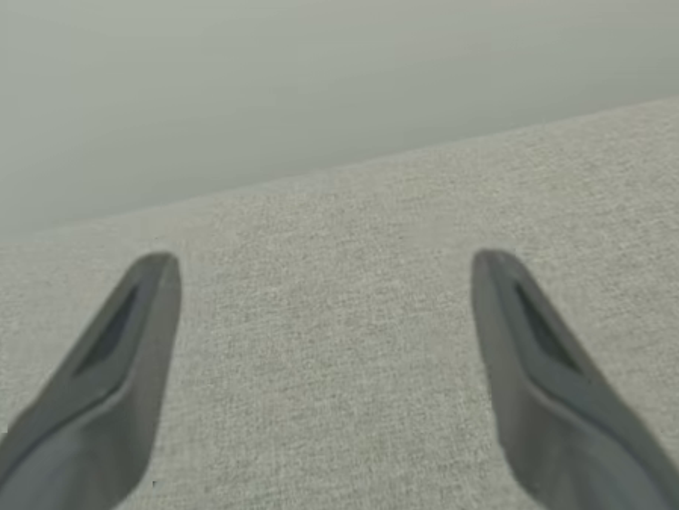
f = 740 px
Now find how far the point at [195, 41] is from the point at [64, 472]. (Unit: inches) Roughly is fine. 23 in
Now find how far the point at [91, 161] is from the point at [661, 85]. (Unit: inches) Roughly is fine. 20 in
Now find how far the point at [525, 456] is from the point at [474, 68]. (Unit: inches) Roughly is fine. 23 in
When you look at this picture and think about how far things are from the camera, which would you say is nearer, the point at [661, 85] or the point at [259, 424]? The point at [259, 424]
